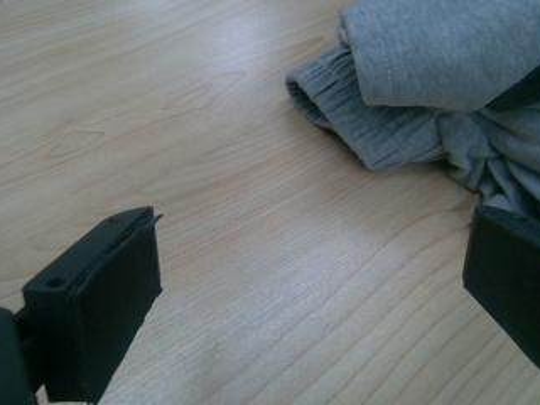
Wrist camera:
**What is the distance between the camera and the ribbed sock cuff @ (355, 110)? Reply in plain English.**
Measured from the camera, the ribbed sock cuff @ (355, 110) is 20 cm away.

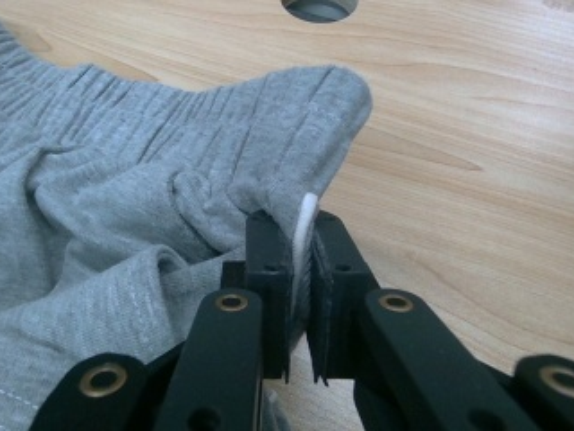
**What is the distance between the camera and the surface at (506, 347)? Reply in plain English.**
Measured from the camera, the surface at (506, 347) is 16 cm away.

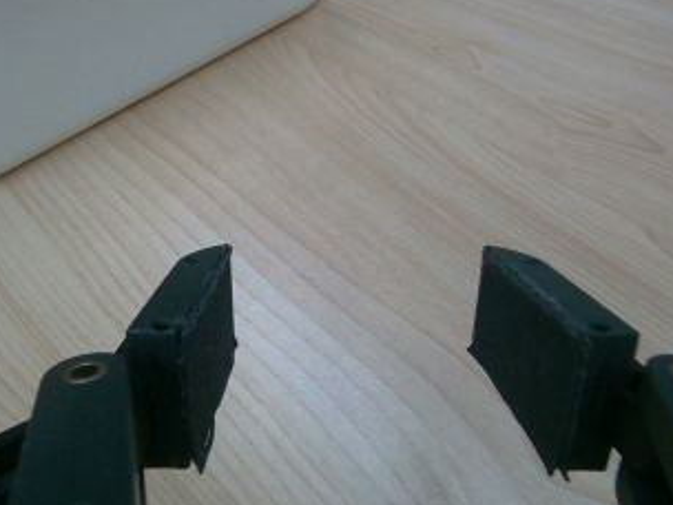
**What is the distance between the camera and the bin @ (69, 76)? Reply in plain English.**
Measured from the camera, the bin @ (69, 76) is 23 cm away.

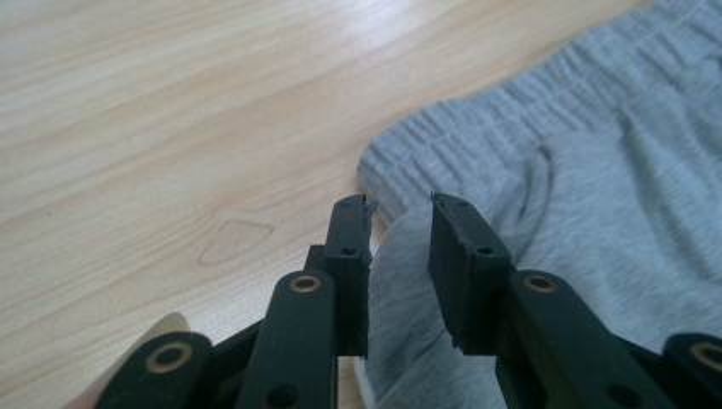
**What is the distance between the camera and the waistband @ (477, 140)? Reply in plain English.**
Measured from the camera, the waistband @ (477, 140) is 16 cm away.

